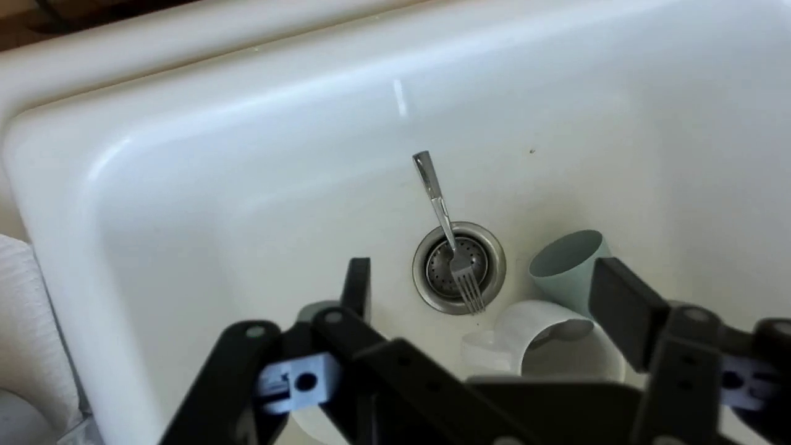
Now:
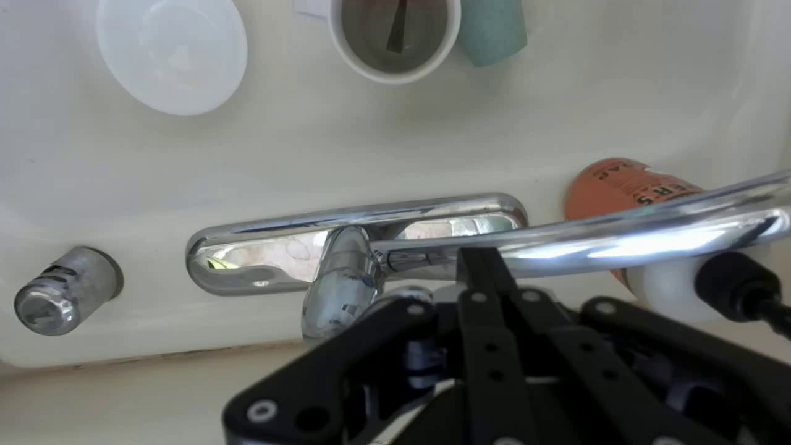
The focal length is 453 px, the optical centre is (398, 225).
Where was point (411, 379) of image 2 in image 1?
on the gripper
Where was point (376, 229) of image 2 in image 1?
out of view
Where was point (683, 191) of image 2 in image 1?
out of view
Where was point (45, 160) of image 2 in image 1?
out of view
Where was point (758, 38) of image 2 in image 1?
out of view
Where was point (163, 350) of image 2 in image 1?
out of view
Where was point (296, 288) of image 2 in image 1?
out of view
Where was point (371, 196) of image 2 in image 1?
out of view
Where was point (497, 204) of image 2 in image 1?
out of view
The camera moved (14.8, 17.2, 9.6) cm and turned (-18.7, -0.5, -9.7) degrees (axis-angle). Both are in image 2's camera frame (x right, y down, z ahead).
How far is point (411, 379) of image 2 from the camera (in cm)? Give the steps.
In image 1: it moves with the camera, so can't triangulate
Estimated depth ≈ 12.3 cm
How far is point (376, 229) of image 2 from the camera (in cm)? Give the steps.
In image 1: out of view, so can't triangulate
Estimated depth ≈ 32.7 cm
